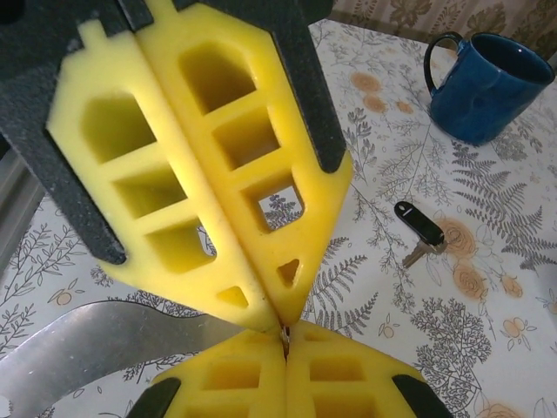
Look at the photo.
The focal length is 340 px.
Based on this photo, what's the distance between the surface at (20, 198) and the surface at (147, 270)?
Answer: About 228 millimeters.
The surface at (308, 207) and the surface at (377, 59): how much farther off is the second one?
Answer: About 386 millimeters further away.
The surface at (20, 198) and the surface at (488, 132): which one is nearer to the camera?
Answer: That's the surface at (20, 198).
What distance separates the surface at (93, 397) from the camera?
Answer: Looks like 171 millimeters.
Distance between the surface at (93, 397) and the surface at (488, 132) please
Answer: My estimate is 413 millimeters.
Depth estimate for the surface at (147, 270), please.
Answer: The depth is 63 millimeters.
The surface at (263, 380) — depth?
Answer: Roughly 62 millimeters.
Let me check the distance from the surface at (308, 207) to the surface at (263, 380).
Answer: Roughly 33 millimeters.
